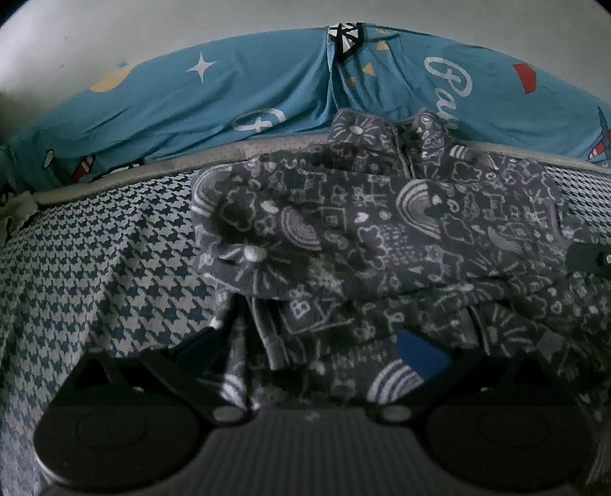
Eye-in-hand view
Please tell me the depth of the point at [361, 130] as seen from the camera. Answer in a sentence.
The point at [361, 130] appears at a camera distance of 30.0 cm.
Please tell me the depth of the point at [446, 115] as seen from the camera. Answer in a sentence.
The point at [446, 115] appears at a camera distance of 34.9 cm.
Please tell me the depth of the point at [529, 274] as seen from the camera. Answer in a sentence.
The point at [529, 274] appears at a camera distance of 18.6 cm.
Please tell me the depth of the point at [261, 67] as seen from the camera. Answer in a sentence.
The point at [261, 67] appears at a camera distance of 31.7 cm.
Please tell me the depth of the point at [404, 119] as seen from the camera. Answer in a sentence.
The point at [404, 119] appears at a camera distance of 34.2 cm.
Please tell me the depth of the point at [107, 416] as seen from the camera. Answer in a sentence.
The point at [107, 416] appears at a camera distance of 4.8 cm.
